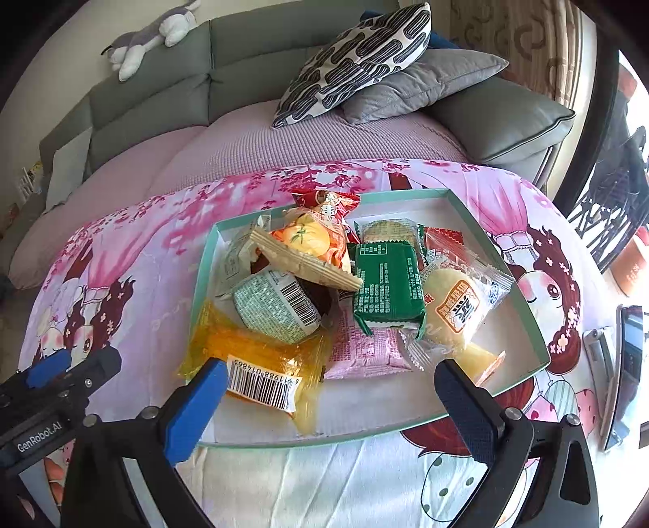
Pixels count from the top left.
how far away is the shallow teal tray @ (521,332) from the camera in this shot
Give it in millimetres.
Around 178 mm.

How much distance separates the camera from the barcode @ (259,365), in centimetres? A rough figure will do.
It's roughly 14 cm from the lens.

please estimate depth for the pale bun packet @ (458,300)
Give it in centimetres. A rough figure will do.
Somewhere near 15 cm.

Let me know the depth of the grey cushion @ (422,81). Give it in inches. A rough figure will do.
14 in from the camera.

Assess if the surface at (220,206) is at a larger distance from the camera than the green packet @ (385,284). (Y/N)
Y

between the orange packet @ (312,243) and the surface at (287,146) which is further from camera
That's the surface at (287,146).

